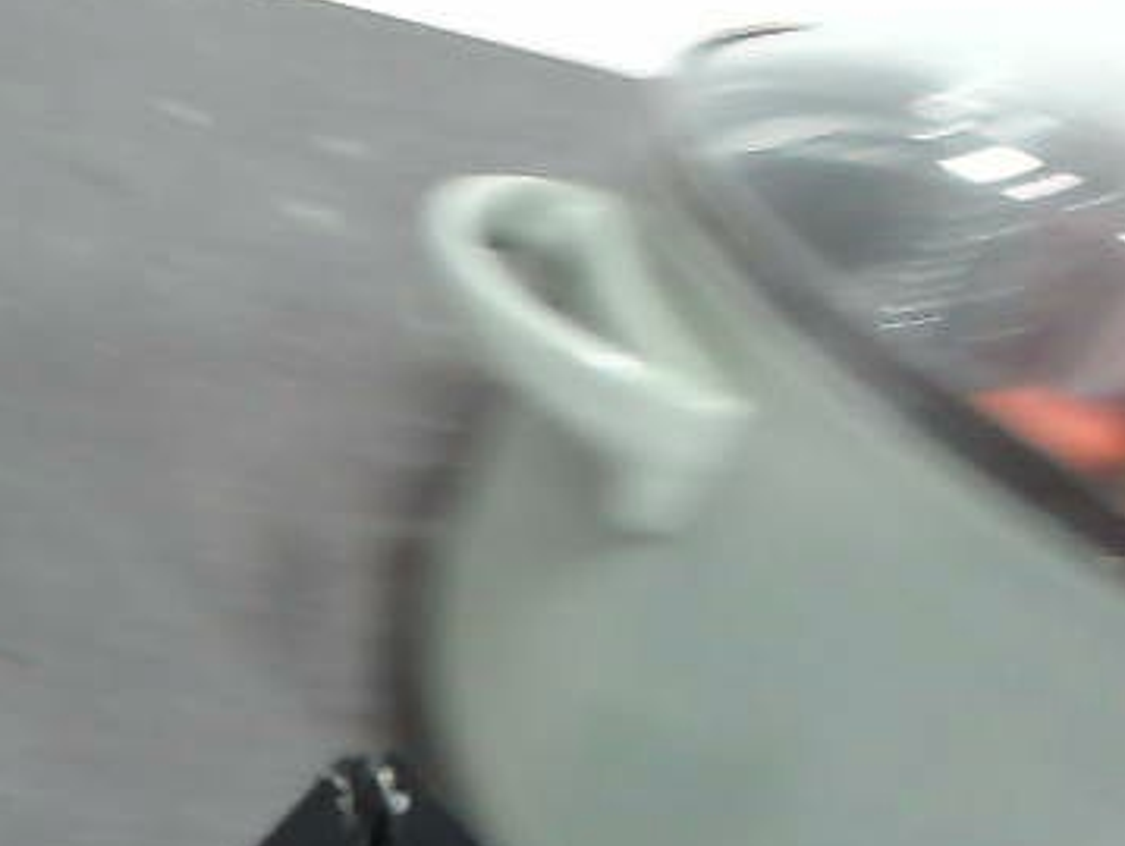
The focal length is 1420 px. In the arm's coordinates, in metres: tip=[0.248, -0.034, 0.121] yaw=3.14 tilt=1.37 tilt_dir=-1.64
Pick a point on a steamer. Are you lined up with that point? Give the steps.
Steamer: at (850, 737)
Spot straight below the gripper: below the picture
Offset right in the picture ~ 0.075 m
Offset up in the picture ~ 0.052 m
Picture right, in the arm's axes = (cos(yaw), sin(yaw)) = (cos(3.14), sin(3.14)) = (-1.000, 0.002)
Picture up, in the arm's axes = (-sin(yaw), cos(yaw)) = (-0.002, -1.000)
Move = offset right * picture right + offset up * picture up = 0.075 * (-1.000, 0.002) + 0.052 * (-0.002, -1.000) = (-0.075, -0.052) m
New position = tip + move = (0.248, -0.034) + (-0.075, -0.052) = (0.173, -0.086) m
Length of the move = sqrt((-0.075)**2 + (-0.052)**2) = 0.091 m
Lined up (within 0.02 m)? 0.091 >= 0.02, so no
